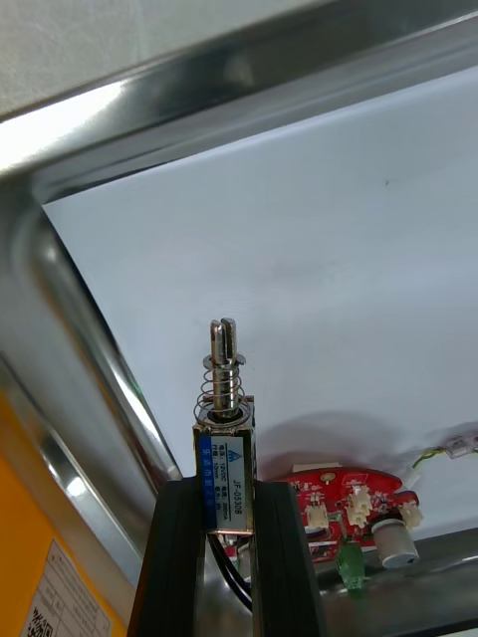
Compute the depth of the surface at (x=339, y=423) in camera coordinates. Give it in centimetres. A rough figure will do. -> Around 16 cm.
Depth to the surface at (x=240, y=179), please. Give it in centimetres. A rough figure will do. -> It's roughly 12 cm from the lens.
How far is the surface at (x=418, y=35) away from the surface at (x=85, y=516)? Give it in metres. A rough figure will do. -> They're about 0.17 m apart.
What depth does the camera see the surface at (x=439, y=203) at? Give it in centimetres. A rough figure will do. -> Roughly 12 cm from the viewpoint.
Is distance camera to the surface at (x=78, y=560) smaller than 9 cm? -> no
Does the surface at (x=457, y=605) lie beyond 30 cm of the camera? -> no
